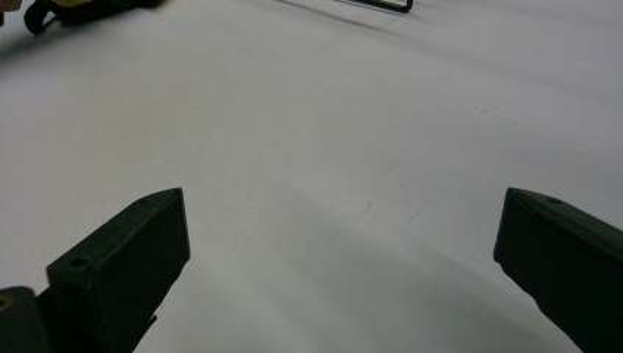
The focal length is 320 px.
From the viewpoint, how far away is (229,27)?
0.269 metres

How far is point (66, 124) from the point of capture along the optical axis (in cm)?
23.3

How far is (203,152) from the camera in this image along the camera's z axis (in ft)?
0.615

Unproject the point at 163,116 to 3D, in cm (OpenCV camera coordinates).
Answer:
(-9.9, -4.0, 21.5)

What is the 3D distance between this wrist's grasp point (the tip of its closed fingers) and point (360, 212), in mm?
36

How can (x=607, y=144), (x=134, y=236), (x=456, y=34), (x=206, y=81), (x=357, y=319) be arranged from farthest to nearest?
(x=206, y=81) → (x=456, y=34) → (x=607, y=144) → (x=357, y=319) → (x=134, y=236)

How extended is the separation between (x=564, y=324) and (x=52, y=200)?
24.2cm

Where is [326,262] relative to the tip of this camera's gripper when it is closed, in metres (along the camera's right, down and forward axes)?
(-0.002, 0.030, 0.021)

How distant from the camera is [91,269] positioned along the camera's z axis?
0.056 meters

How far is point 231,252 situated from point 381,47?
0.161 m

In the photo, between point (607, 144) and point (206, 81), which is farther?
point (206, 81)

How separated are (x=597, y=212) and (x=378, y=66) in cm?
13.3

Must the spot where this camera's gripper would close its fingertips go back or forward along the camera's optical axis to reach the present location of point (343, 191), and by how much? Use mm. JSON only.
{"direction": "forward", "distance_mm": 40}

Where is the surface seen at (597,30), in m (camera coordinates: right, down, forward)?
(0.165, -0.084, 0.183)

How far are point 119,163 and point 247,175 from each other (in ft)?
0.289

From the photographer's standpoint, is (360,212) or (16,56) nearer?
(360,212)

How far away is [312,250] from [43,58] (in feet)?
1.133

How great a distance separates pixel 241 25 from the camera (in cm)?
26.8

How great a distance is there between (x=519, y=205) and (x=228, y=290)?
11.1cm

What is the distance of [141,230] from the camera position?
0.226ft

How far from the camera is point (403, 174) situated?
0.152 metres

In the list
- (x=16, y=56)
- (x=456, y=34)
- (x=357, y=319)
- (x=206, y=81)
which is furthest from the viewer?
(x=16, y=56)

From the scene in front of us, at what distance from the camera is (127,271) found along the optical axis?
0.064 m

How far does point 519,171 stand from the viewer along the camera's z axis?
14.1cm

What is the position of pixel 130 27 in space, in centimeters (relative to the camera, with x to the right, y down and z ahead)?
(-17.8, -14.6, 31.2)

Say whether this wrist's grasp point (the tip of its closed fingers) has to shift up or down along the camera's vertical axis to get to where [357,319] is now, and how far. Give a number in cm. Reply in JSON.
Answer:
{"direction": "down", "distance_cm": 4.7}

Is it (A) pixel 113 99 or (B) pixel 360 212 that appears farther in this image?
(A) pixel 113 99
